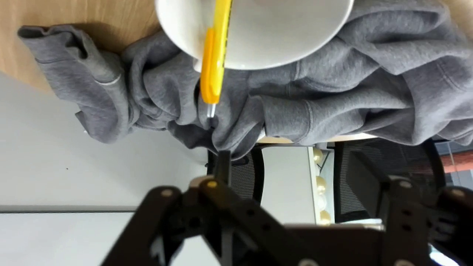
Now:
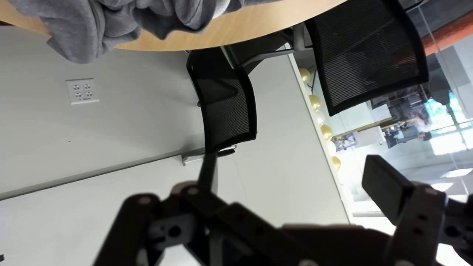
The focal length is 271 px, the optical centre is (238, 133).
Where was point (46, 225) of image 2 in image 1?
[6, 254]
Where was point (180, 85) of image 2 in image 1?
hidden
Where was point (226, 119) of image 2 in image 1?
hidden
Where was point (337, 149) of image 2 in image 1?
hidden
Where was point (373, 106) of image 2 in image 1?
hidden
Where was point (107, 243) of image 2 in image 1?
on the gripper
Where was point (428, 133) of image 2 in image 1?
hidden
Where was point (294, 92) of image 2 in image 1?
[304, 176]
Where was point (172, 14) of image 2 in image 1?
[208, 130]
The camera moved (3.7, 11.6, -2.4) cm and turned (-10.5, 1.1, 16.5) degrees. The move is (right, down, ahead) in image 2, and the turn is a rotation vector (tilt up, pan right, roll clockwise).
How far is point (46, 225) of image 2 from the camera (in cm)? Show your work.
In image 1: (6, 254)
Lens distortion: small
Corrected for the turn = (6, 254) rotated by (10.5, -1.1, -16.5) degrees = (51, 256)
Shift in y = 256 - 225 = 31 px
Pixels from centre = 256 - 133 = 123 px
Depth = (focal length · move down - pixels from centre · move ahead) / shift = (271 · 11.6 - 123 · (-2.4)) / 31 = (3143.6 - (-295.2)) / 31 = 3438.8 / 31 = 110.9 cm
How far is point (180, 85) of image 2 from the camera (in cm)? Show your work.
In image 1: hidden, so can't triangulate
Depth by eye ≈ 164.1 cm
